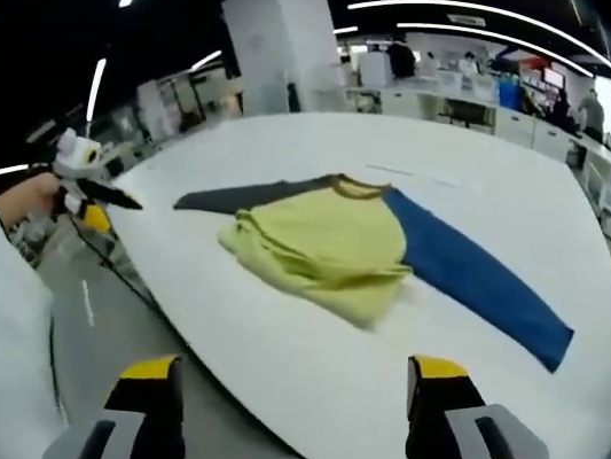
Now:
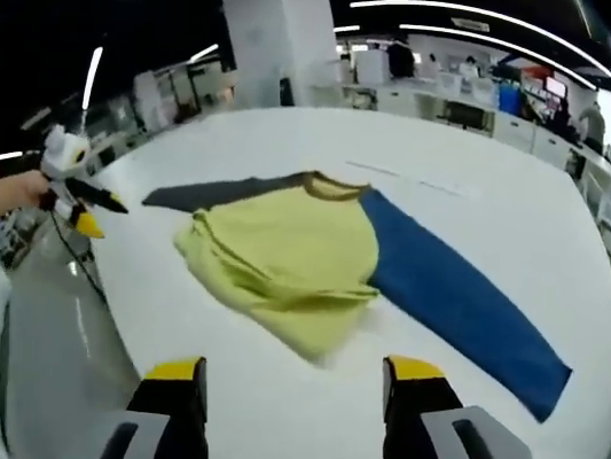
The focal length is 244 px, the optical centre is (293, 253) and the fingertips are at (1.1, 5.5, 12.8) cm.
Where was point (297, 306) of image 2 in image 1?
[345, 285]
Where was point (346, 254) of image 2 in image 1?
[378, 242]
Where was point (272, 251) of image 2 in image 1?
[316, 243]
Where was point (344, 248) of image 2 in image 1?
[376, 238]
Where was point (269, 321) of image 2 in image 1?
[322, 299]
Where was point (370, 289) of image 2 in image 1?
[404, 267]
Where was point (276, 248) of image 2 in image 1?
[319, 240]
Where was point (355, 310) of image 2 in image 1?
[394, 285]
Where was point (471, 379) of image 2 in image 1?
[490, 337]
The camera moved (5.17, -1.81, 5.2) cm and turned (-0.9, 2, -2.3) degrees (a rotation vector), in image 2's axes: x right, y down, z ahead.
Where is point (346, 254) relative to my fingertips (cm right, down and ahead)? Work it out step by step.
Match in image 1: (378, 242)
Lens distortion: too large to triangulate
Depth ≈ 31.3 cm
Right of the camera = (x - centre x) * depth / focal length = (346 - 293) * 31.3 / 244 = 6.8 cm
Down from the camera = (y - centre y) * depth / focal length = (254 - 253) * 31.3 / 244 = 0.1 cm
From the fingertips = (right, down, depth) - fingertips = (6.8, 0.1, 31.3) - (1.1, 5.5, 12.8) = (5.7, -5.4, 18.5) cm
If I closed now, would that point be between the fingertips? no
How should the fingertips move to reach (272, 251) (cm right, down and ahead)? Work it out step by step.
Match in image 1: (316, 243)
Lens distortion: small
Corrected for the turn = (316, 243) rotated by (0.9, -2, 2.3) degrees = (308, 240)
Shift in x = 308 - 272 = 36 px
Pixels from centre = 308 - 293 = 15 px
Depth = (focal length * move right - pixels from centre * move ahead) / shift = (244 * 5.17 - 15 * 5.2) / 36 = (1261.48 - 78) / 36 = 1183.48 / 36 = 32.9 cm
Right of the camera = (x - centre x) * depth / focal length = (272 - 293) * 32.9 / 244 = -2.8 cm
Down from the camera = (y - centre y) * depth / focal length = (251 - 253) * 32.9 / 244 = -0.3 cm
From the fingertips = (right, down, depth) - fingertips = (-2.8, -0.3, 32.9) - (1.1, 5.5, 12.8) = (-3.9, -5.8, 20.1) cm
If I closed now, would that point be between the fingertips? no
